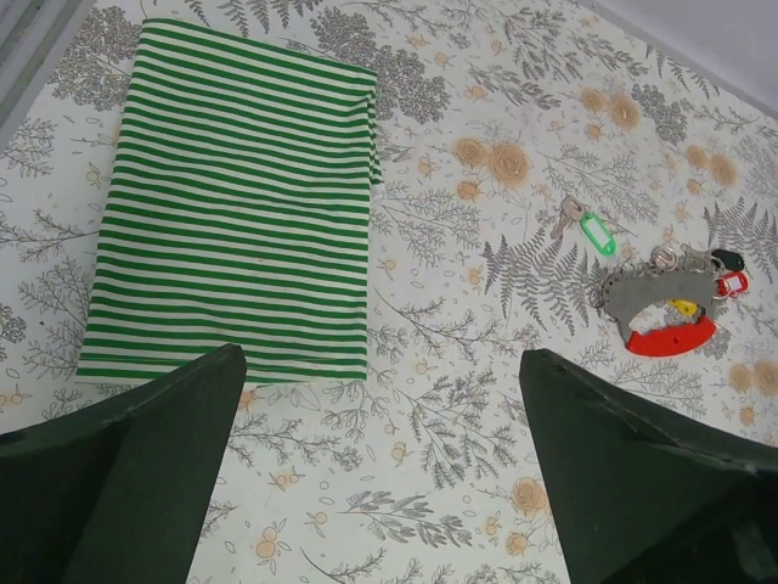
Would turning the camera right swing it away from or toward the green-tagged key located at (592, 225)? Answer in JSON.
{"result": "toward"}

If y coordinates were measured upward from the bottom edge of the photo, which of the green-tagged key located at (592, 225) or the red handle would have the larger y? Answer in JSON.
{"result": "the green-tagged key"}

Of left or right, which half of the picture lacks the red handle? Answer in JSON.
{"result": "left"}

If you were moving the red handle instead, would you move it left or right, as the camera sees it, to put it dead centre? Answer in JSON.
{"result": "left"}

